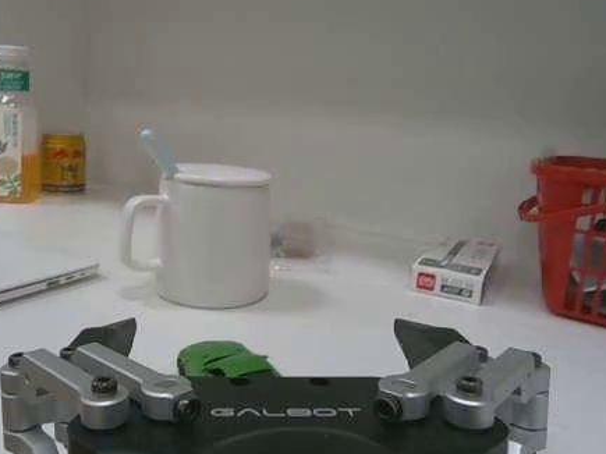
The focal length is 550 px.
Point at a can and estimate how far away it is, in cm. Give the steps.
Location: (60, 162)
Edge pixels: (64, 134), (64, 192)
Size in the image = 192 − 134 = 58 px
Physical size ≈ 8.3 cm
Distance from the camera = focal length × physical size / size in the image = 550 × 8.3 / 58 = 78.7 cm
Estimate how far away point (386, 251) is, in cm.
59.1
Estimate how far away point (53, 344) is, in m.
0.33
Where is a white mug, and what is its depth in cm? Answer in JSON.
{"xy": [211, 236], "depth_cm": 39.0}
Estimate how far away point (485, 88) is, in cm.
58.1
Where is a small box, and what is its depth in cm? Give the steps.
Location: (454, 270)
Edge pixels: (417, 259), (489, 275)
Size in the image = √((489 − 417)² + (275 − 259)²) = 74 px
Physical size ≈ 5.9 cm
Distance from the camera = focal length × physical size / size in the image = 550 × 5.9 / 74 = 43.9 cm
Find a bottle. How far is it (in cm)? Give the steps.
Location: (11, 124)
Edge pixels: (13, 45), (13, 202)
Size in the image = 202 − 45 = 157 px
Physical size ≈ 20.2 cm
Distance from the camera = focal length × physical size / size in the image = 550 × 20.2 / 157 = 70.8 cm
